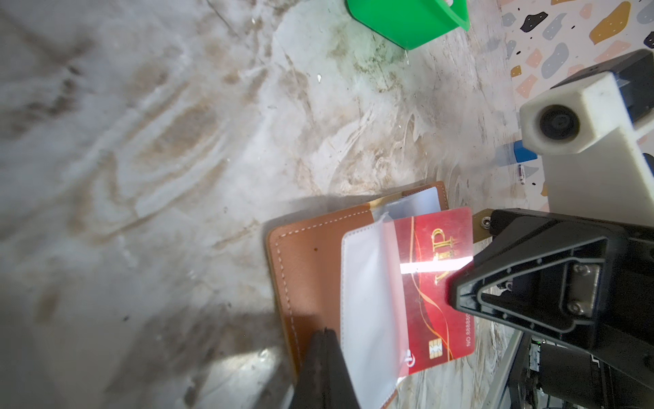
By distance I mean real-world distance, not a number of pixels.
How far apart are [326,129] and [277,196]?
4.5cm

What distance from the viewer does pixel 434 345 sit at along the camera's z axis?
0.131 m

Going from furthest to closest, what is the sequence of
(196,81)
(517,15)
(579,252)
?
(517,15), (579,252), (196,81)

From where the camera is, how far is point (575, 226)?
126mm

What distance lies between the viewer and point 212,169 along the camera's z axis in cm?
8.0

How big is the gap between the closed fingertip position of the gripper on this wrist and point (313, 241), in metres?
0.039

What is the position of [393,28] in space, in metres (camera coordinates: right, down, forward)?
(0.048, -0.117, 0.155)

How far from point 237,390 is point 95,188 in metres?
0.072

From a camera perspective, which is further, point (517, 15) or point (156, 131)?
point (517, 15)

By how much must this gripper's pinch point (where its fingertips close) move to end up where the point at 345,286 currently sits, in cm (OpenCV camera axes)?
(1.0, -1.9, 1.0)

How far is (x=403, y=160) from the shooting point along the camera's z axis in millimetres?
165

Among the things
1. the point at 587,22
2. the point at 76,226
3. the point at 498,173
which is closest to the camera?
the point at 76,226

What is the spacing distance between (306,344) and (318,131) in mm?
90

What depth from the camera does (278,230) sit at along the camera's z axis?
0.090 m

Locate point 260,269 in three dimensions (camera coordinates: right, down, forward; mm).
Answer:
(-24, 20, 88)

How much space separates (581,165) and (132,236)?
0.210m

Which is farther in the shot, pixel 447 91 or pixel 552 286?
pixel 447 91

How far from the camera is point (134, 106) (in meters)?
0.067

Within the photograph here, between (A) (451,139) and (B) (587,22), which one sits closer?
(A) (451,139)

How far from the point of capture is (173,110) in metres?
0.074

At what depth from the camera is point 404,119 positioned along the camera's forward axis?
0.568 feet

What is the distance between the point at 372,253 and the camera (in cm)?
11.6

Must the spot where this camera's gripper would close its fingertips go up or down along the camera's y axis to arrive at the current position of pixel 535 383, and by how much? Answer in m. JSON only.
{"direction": "down", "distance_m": 0.167}

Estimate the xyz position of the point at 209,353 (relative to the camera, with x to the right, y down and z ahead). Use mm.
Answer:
(-37, 42, 74)

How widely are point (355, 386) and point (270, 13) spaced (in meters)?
0.161

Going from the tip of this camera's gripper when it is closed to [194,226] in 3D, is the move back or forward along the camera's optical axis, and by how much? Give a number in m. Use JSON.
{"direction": "back", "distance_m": 0.021}

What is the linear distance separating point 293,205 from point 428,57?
20.7 cm
